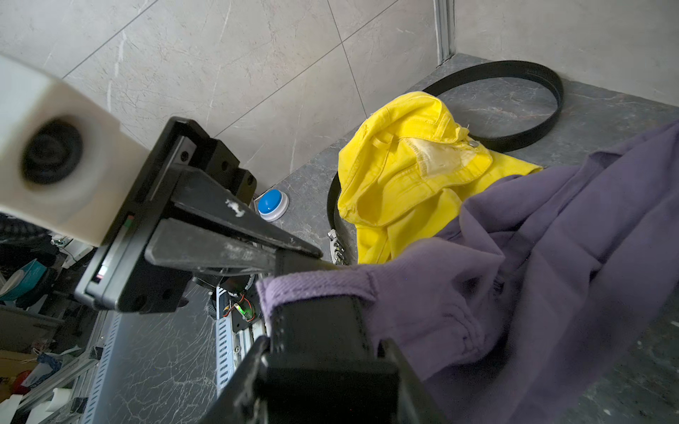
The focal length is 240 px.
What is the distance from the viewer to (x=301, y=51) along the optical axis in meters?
0.59

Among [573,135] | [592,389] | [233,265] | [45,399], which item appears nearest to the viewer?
[233,265]

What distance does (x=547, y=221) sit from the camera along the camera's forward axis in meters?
0.30

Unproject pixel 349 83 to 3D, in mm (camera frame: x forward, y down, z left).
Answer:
(674, -342, -63)

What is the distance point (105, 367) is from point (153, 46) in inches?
28.20

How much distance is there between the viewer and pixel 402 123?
424mm

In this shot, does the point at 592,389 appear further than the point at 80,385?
No

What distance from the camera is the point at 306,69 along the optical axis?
0.62m

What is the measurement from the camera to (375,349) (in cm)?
7.9

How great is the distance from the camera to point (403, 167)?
1.331 ft

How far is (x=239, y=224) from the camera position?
120mm

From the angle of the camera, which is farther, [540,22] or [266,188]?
[266,188]

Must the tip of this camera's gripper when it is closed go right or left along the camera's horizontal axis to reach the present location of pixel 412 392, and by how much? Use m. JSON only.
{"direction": "right", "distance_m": 0.021}

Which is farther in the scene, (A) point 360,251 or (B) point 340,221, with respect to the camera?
(B) point 340,221

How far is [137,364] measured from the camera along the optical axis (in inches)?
21.50

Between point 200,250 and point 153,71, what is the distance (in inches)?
24.20

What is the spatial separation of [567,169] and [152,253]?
0.47 m

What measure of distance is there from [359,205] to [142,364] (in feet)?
1.95

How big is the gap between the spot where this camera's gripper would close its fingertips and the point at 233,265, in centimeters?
5.6

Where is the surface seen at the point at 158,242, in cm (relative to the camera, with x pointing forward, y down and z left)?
(11.5, 1.4, 8.2)

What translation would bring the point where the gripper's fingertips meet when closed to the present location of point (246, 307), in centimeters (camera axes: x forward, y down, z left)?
(38.2, 12.8, 16.3)

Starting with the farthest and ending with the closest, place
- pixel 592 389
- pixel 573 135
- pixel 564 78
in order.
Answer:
pixel 564 78, pixel 573 135, pixel 592 389

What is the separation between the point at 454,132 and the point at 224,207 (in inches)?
15.77

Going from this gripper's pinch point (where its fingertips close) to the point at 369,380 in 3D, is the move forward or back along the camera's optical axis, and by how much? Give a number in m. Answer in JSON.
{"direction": "back", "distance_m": 0.031}

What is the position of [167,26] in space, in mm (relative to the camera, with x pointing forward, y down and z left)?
(492, -360, 331)

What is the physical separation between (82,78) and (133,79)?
0.09 meters

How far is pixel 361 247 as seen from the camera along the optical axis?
42.1cm
